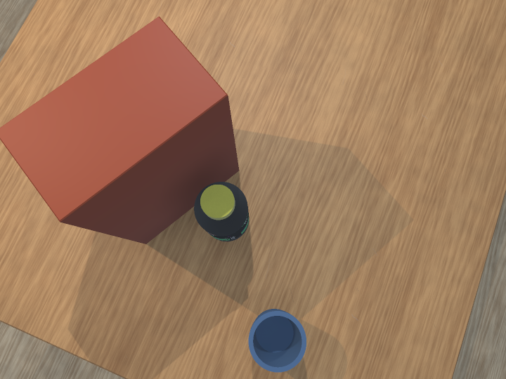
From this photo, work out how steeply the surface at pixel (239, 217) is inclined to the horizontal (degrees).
62 degrees.
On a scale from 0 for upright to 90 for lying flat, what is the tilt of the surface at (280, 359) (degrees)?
3 degrees.
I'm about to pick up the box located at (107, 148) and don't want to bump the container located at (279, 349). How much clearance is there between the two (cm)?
14 centimetres.
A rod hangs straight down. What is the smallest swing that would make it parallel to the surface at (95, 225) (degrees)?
0 degrees.
